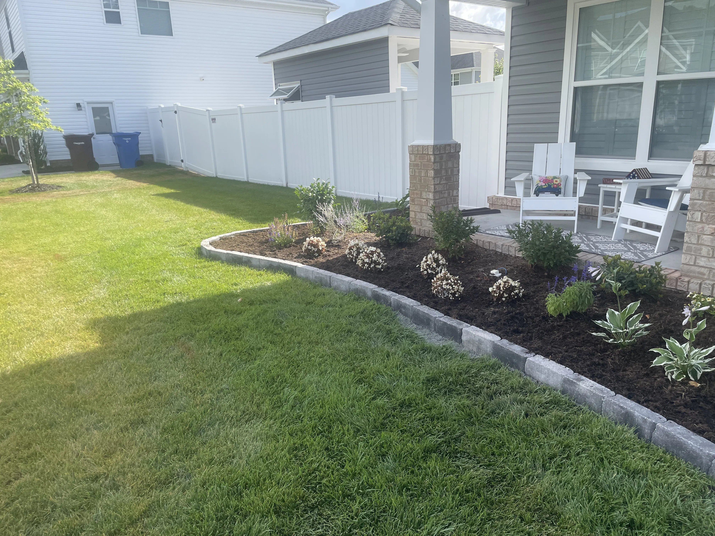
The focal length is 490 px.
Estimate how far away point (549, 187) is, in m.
5.781
